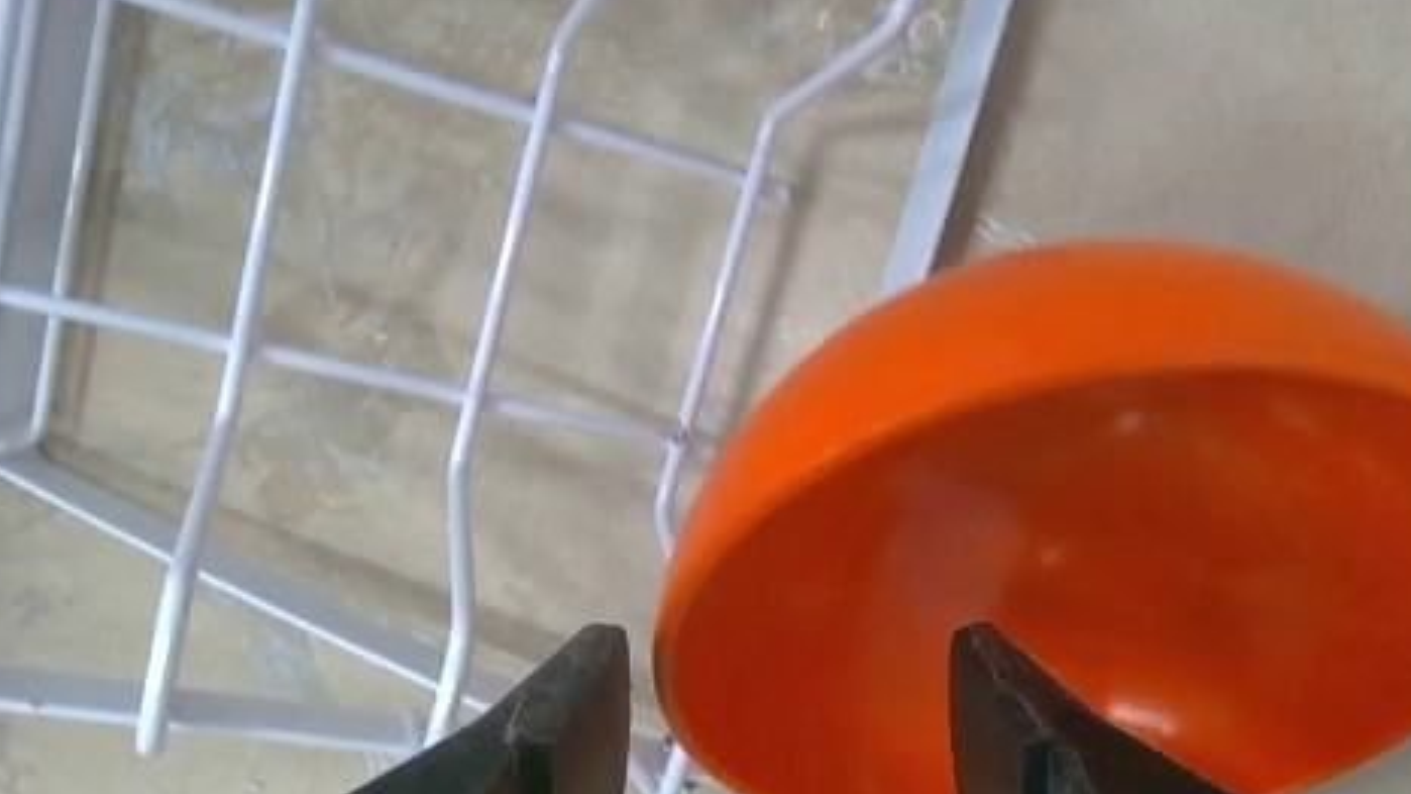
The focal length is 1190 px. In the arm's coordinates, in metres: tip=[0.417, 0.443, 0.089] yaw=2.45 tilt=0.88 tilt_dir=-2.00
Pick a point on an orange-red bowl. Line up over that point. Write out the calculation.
Orange-red bowl: at (1255, 522)
Spot straight below the gripper: (821, 634)
Error right in the picture ≈ 0.058 m
Error up in the picture ≈ 0.015 m
Picture right, in the arm's axes = (cos(yaw), sin(yaw)) = (cos(2.45), sin(2.45)) = (-0.770, 0.638)
Picture up, in the arm's axes = (-sin(yaw), cos(yaw)) = (-0.638, -0.770)
Move = error right × picture right + error up × picture up = 0.058 × (-0.770, 0.638) + 0.015 × (-0.638, -0.770) = (-0.054, 0.025) m
Goal = tip + move = (0.417, 0.443) + (-0.054, 0.025) = (0.363, 0.468) m
Distance to move = √((-0.054)² + 0.025²) = 0.060 m
Lined up before moving (within 0.02 m)? 0.060 ≥ 0.02, so no
